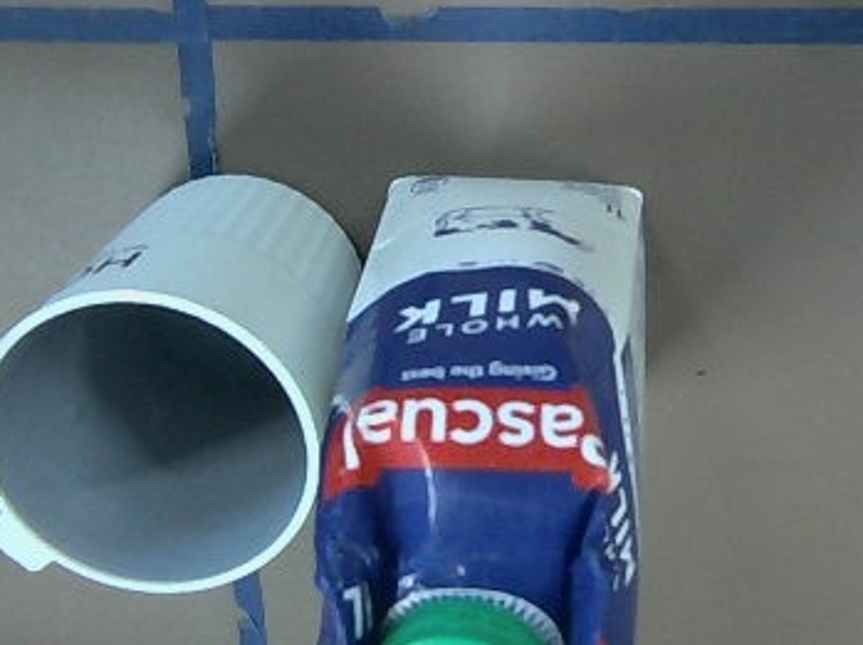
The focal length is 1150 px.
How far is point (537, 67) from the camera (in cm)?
33.0
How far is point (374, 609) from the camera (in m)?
0.181
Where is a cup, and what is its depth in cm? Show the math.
Position in the image: (149, 413)
Endpoints: (117, 586), (195, 181)
Apparent span = √((195 − 117)² + (586 − 181)²) = 412 px
Physical span ≈ 11.3 cm
Distance from the camera = focal length × physical span / apparent span = 1150 × 11.3 / 412 = 31.5 cm
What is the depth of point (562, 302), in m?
0.226
